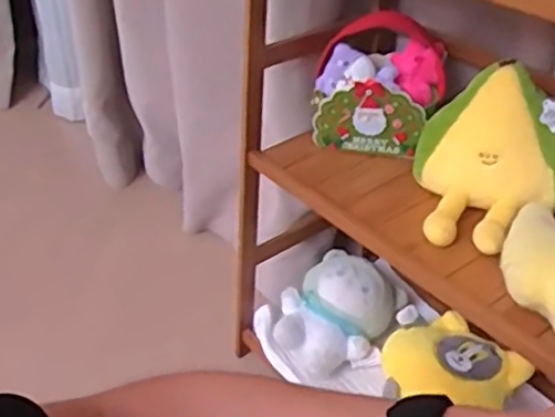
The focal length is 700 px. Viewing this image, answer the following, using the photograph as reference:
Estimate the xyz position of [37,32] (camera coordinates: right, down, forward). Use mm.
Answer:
(-766, -561, 2238)

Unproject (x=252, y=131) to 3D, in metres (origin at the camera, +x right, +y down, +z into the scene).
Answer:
(-0.036, -0.112, 1.004)

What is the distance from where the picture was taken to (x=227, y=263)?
1485 millimetres

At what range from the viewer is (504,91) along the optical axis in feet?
2.57

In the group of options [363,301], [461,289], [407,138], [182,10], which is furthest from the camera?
[182,10]

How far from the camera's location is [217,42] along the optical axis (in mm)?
1376

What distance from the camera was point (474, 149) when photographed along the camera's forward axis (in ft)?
2.70

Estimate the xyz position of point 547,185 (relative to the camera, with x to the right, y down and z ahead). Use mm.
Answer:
(320, -27, 810)

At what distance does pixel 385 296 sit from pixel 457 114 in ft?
1.30

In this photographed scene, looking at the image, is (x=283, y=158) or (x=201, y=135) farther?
(x=201, y=135)

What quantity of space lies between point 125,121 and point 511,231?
1.08 m

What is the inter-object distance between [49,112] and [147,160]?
0.57m

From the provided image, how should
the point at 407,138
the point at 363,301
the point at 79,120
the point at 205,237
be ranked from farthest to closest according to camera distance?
the point at 79,120
the point at 205,237
the point at 363,301
the point at 407,138

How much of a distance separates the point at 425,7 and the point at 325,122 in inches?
9.44

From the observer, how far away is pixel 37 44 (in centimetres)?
216.7

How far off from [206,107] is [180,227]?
295 millimetres

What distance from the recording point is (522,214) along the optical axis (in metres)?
0.79

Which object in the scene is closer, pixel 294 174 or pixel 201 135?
pixel 294 174

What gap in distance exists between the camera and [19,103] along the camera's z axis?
6.771ft

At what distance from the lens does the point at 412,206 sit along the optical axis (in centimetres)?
88.2

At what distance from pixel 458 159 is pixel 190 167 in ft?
2.46

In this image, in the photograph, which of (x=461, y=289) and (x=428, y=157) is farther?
(x=428, y=157)

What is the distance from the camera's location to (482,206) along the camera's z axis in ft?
2.77
